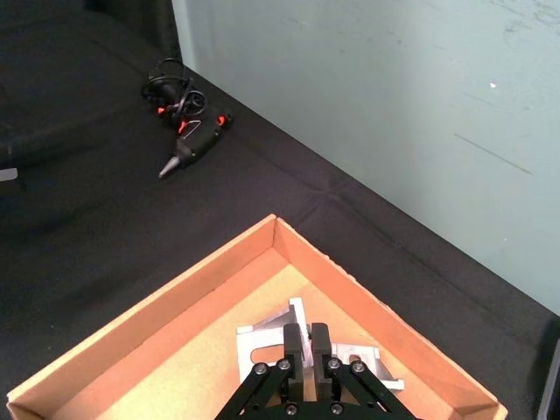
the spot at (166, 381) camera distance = 9.1 inches.
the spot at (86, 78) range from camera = 18.1 inches.
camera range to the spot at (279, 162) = 15.4 inches.
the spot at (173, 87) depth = 15.6 inches.
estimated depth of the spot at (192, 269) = 9.7 inches.
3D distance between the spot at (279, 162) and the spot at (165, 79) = 6.4 inches.
